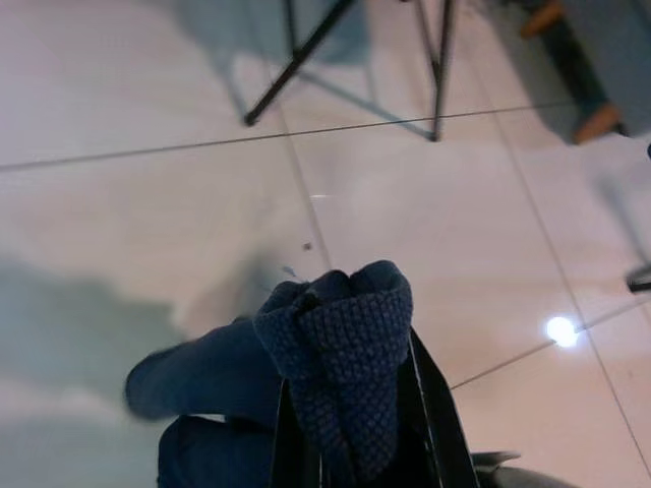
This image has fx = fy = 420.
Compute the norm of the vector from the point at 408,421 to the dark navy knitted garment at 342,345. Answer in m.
0.016 meters

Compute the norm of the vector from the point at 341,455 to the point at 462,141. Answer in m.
0.920 meters

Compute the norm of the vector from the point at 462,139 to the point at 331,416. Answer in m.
0.921 meters

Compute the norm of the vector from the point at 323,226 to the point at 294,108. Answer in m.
0.240 meters

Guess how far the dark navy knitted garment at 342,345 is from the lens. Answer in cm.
6.3 centimeters

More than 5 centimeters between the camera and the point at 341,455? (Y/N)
Y

